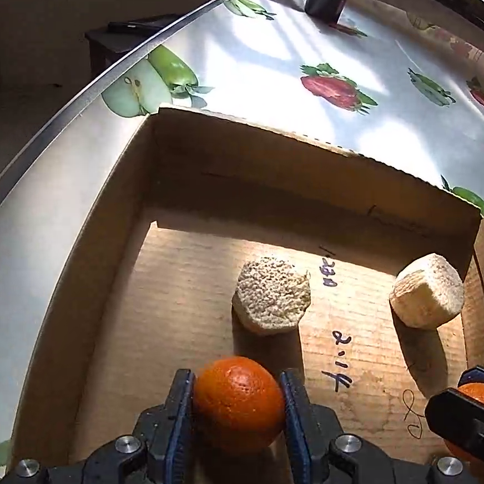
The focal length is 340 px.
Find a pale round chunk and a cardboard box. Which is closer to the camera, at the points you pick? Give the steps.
Pale round chunk: at (272, 297), depth ≈ 12.9 cm
Cardboard box: at (201, 194), depth ≈ 17.3 cm
Comparison: 12.9 < 17.3
Closer to the camera: pale round chunk
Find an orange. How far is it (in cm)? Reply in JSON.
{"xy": [238, 399], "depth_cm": 10.1}
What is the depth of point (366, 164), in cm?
16.3
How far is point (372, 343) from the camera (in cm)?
15.4
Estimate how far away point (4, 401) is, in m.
0.109
